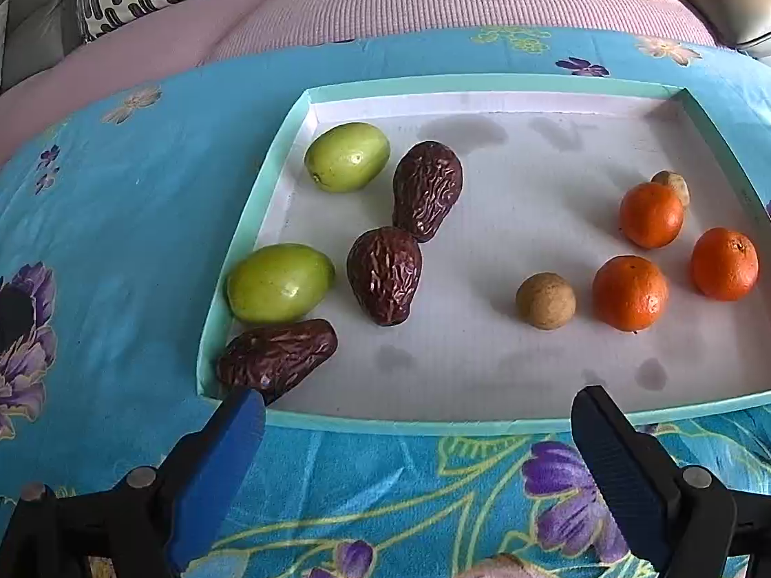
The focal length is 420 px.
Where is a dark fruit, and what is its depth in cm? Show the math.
Location: (384, 257)
Endpoints: (384, 227), (384, 325)
Size in pixels = 325 - 227 = 98 px
Real size ≈ 4.5 cm
Depth = focal length * real size / size in pixels = 420 * 4.5 / 98 = 19.3 cm
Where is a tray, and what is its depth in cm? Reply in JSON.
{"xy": [553, 151], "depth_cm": 25.9}
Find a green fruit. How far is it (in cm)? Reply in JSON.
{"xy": [350, 155], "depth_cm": 22.8}
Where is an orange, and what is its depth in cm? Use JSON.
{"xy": [629, 285], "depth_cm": 16.5}
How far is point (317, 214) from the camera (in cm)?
24.8
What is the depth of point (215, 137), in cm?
32.2
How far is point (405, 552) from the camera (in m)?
0.139
